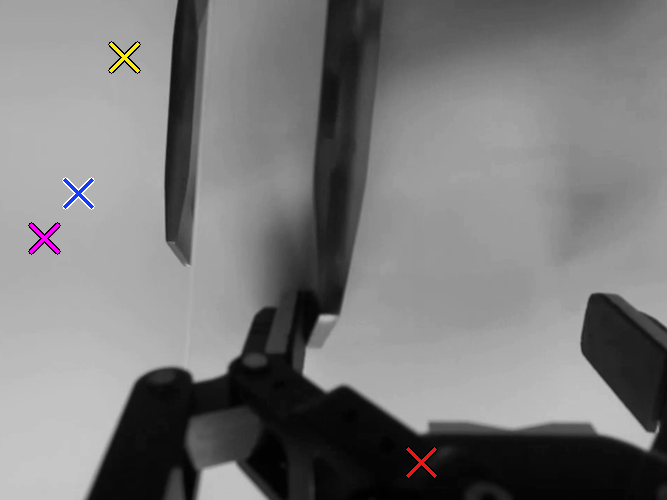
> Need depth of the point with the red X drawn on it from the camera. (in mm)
About 79 millimetres.
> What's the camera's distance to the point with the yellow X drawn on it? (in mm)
It's 325 millimetres away.
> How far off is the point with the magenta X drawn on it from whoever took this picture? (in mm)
Approximately 342 millimetres.
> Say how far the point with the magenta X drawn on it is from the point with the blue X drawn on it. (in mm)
Estimated: 39 millimetres.
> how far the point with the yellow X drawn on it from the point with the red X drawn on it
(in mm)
approx 324 millimetres
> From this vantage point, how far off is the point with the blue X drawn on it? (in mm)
It's about 336 millimetres away.
